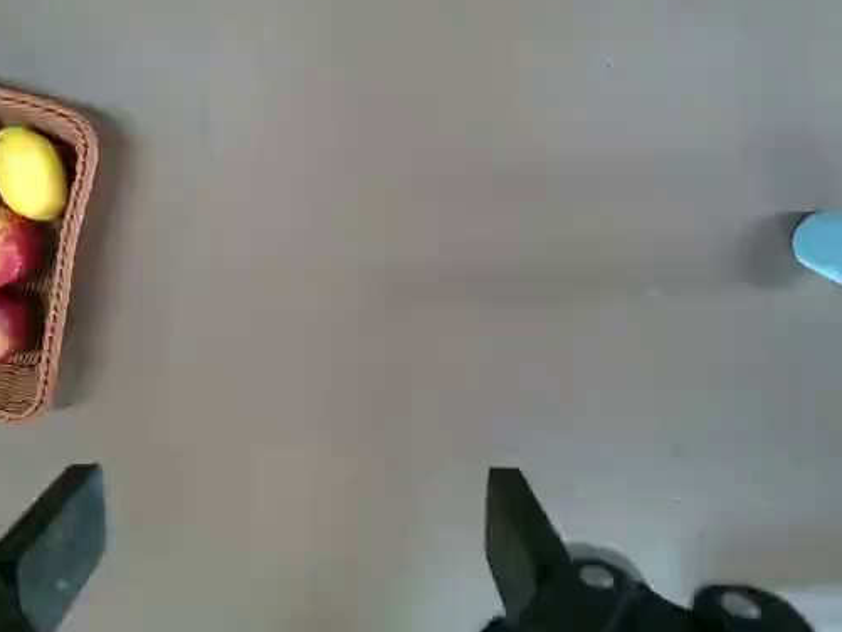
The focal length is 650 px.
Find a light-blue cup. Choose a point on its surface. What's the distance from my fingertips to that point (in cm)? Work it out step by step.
Where the fingertips would meet: at (299, 476), depth ≈ 15.6 cm
Light-blue cup: at (829, 237), depth ≈ 57.9 cm
Ahead = object depth - fingertip depth = 57.9 - 15.6 = 42.3 cm
Right of the fingertips ≈ 45.2 cm
Down from the fingertips ≈ -7.5 cm
Distance = √(ahead² + right² + down²) = √(42.3² + 45.2² + (-7.5)²) = 62.4 cm
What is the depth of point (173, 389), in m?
0.664
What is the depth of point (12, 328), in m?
0.586
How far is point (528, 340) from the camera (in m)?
0.657
